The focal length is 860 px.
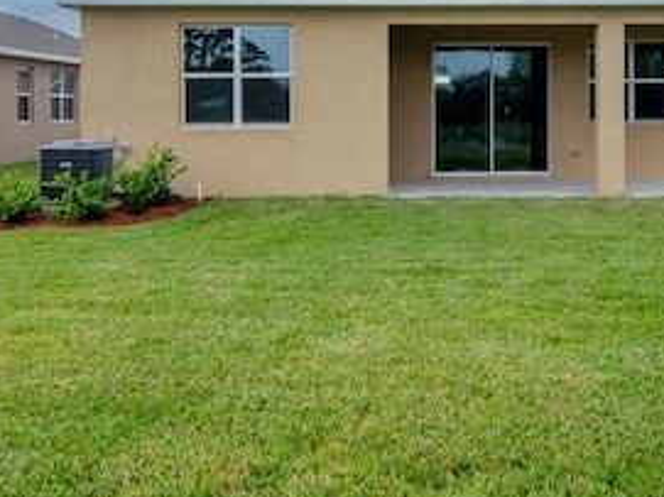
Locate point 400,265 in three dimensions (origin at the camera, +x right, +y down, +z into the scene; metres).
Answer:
(0.62, 0.13, 7.62)

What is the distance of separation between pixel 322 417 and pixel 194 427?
1.89 ft

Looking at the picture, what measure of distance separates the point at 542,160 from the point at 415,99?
8.07ft

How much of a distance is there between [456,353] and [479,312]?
101cm

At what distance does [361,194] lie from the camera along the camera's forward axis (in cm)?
1261

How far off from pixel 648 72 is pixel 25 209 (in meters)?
10.2

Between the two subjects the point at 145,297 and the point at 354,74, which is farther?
the point at 354,74

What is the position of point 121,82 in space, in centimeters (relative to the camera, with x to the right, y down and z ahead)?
(-305, -245, 1254)

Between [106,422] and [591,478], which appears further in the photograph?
[106,422]

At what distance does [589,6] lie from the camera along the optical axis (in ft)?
38.6

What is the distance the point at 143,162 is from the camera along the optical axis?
12.5m

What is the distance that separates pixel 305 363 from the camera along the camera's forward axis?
4.94m

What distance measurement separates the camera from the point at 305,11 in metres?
12.2

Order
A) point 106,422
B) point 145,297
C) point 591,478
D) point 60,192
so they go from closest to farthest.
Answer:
point 591,478 → point 106,422 → point 145,297 → point 60,192

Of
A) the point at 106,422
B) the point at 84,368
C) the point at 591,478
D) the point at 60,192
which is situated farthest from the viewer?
the point at 60,192

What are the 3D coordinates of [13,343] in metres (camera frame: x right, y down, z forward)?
(-1.91, 0.54, 5.50)

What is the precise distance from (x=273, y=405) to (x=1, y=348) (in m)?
1.99

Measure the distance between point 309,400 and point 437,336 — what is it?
130cm

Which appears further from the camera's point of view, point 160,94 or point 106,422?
point 160,94

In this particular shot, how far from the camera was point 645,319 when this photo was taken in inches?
224

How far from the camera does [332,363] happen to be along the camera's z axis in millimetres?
4934

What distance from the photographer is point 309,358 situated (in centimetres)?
503

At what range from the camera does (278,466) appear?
366 cm
